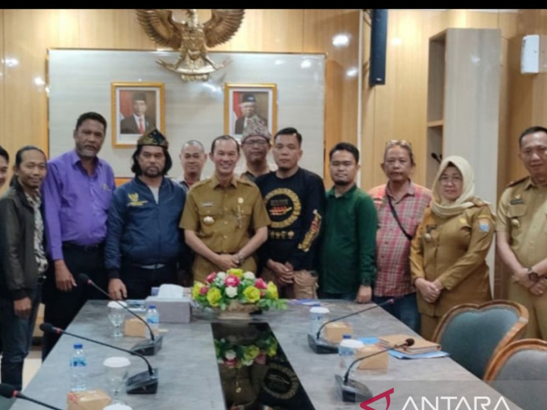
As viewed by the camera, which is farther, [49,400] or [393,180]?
[393,180]

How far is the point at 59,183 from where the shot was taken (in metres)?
3.38

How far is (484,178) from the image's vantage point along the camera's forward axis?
469 cm

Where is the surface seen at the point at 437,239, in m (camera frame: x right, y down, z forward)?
(0.83, 0.17, 3.27)

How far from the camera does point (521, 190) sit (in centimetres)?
339

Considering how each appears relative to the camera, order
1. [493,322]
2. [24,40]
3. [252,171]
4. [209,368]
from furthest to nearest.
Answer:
1. [24,40]
2. [252,171]
3. [493,322]
4. [209,368]

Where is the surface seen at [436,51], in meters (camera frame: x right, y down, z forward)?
(1.26, -1.19, 4.95)

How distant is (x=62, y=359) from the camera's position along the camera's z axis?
6.74 feet

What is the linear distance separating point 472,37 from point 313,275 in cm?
236

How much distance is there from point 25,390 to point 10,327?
149 cm

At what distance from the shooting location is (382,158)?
5.22m

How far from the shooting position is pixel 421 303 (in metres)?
3.33

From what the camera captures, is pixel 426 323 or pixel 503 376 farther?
pixel 426 323

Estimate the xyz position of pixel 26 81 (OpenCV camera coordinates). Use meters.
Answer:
(-1.93, -0.97, 4.94)

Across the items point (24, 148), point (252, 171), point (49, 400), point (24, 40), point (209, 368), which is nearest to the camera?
point (49, 400)

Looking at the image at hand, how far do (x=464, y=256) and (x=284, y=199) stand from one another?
0.98m

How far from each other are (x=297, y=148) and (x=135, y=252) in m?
1.03

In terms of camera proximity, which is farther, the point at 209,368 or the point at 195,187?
the point at 195,187

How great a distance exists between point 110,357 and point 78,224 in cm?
144

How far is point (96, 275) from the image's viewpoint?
11.2 ft

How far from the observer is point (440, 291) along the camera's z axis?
3216 millimetres

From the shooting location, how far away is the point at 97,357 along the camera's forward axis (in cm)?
209

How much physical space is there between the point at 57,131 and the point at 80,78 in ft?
1.47
